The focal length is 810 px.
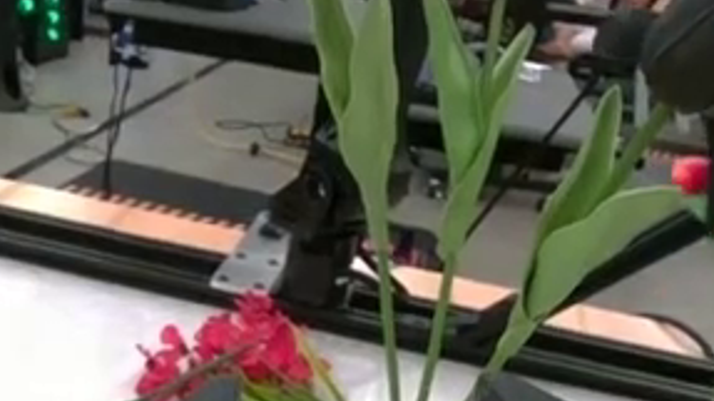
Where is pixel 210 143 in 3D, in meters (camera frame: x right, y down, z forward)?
(-0.738, -0.279, 4.017)

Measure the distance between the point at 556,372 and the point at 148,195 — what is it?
9.078 feet

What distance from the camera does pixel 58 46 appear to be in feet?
16.290

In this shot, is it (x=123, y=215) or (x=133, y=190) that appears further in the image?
(x=133, y=190)

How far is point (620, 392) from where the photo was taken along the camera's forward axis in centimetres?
65.6

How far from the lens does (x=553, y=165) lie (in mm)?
1238

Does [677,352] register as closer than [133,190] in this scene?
Yes

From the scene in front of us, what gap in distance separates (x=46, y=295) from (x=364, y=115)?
0.448 m

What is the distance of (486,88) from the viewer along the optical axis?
351mm

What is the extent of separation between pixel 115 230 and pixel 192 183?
2769 millimetres

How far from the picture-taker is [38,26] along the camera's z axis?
4785mm

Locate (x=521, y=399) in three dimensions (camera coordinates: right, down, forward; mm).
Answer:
(19, 23, 94)

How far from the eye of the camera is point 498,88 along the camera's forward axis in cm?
35.4

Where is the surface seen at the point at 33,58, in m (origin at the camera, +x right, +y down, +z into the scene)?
(-1.941, -0.847, 4.762)

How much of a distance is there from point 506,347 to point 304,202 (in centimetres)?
35.3

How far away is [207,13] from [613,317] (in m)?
0.780

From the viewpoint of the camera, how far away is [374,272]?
2.444 ft

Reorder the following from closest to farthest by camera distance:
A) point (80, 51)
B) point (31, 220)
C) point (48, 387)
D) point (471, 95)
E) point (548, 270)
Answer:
1. point (548, 270)
2. point (471, 95)
3. point (48, 387)
4. point (31, 220)
5. point (80, 51)

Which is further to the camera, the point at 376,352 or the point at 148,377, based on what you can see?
the point at 376,352

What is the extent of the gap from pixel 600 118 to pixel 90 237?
563 mm

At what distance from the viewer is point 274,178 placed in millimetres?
3677

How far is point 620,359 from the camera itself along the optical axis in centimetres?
69.5

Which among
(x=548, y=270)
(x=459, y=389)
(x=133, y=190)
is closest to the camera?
(x=548, y=270)
